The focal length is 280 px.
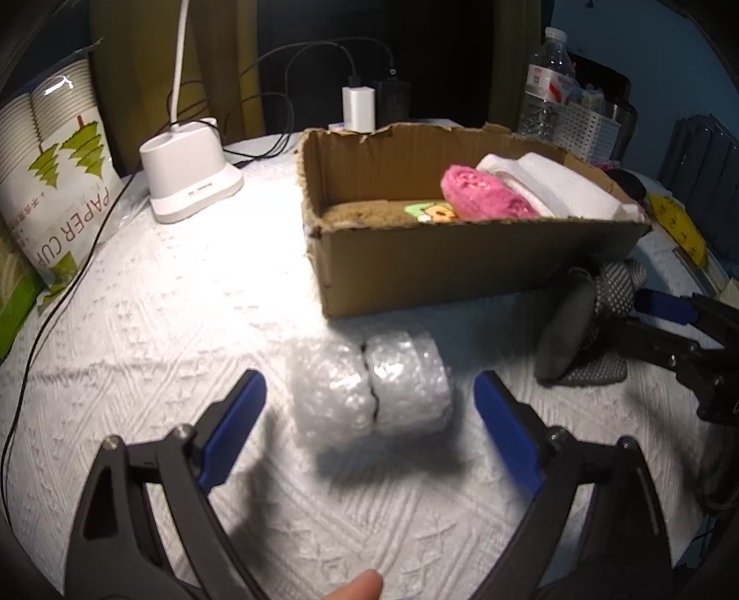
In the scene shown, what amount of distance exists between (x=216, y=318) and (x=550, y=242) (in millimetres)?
191

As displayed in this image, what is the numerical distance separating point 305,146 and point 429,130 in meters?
0.099

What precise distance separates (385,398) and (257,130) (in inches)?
20.99

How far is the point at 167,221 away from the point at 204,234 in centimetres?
5.9

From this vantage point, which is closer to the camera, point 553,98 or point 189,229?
point 189,229

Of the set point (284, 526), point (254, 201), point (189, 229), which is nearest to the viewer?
point (284, 526)

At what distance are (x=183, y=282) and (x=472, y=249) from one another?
7.21 inches

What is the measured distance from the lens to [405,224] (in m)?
0.101

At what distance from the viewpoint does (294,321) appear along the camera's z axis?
15.3 cm

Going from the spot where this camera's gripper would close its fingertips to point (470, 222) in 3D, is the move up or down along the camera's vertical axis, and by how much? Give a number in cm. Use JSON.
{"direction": "up", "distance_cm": 6.5}

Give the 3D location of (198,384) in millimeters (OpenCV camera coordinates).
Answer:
(-88, 45, 124)

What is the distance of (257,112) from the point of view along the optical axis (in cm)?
40.7

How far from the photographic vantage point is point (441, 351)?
0.143 meters

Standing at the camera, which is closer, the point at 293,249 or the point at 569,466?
the point at 569,466

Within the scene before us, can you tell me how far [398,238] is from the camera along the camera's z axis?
107mm

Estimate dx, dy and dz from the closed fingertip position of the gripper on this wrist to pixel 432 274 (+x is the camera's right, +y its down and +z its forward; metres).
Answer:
(0.031, -0.046, 0.002)

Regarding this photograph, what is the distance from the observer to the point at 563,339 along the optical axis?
12.3cm

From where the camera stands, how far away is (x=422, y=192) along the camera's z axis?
0.227 metres

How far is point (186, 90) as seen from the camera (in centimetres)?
27.3

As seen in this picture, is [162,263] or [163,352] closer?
[163,352]

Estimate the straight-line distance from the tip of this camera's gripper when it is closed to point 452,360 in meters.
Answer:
0.046

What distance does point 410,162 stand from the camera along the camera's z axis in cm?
20.6

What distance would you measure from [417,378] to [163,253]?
8.59 inches

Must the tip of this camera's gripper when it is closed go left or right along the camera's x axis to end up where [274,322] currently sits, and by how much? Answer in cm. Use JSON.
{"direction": "left", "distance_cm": 5.2}

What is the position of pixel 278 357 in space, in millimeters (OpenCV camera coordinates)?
(-46, 30, 138)

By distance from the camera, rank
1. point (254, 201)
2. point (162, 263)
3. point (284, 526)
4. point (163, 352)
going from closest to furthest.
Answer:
point (284, 526)
point (163, 352)
point (162, 263)
point (254, 201)

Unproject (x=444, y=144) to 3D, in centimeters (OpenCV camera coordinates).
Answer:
(6.2, -12.5, 19.9)
